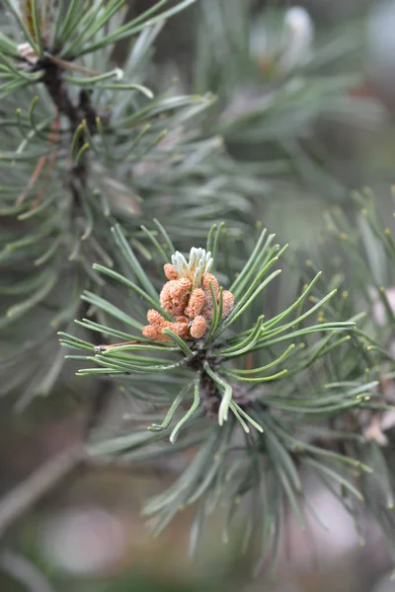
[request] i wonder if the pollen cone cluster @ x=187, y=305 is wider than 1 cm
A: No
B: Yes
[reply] B
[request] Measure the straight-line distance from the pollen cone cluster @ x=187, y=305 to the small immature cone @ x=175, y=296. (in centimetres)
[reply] 0.5 cm
